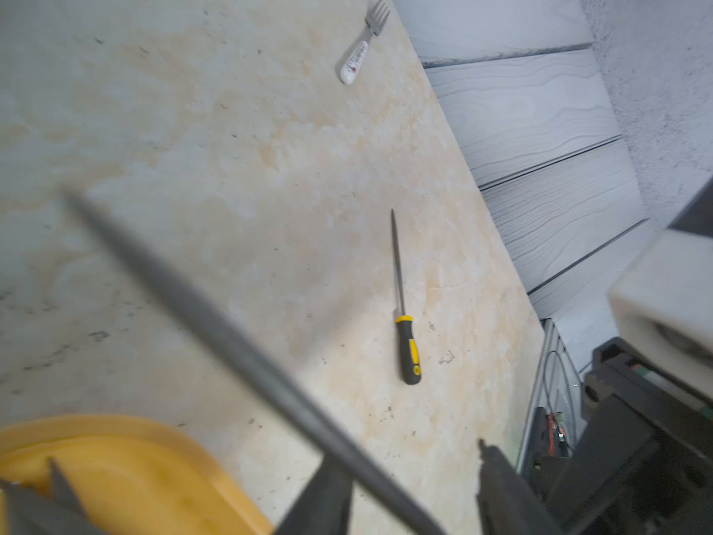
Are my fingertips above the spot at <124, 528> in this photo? Yes.
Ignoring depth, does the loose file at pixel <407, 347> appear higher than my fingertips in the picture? Yes.
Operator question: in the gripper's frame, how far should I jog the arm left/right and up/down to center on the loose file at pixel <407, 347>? Move the gripper 6 mm right and 93 mm down.
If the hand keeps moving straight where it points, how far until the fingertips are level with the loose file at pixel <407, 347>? About 160 mm, forward only.
